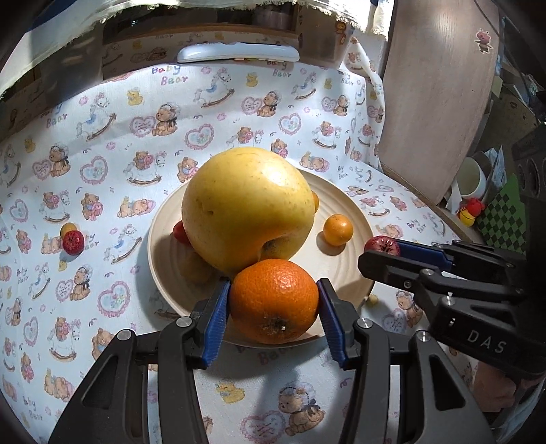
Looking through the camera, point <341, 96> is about 27.4 centimetres away.
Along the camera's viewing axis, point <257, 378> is 11.2 centimetres out.
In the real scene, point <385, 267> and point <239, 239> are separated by 8.7 centimetres, point to point.
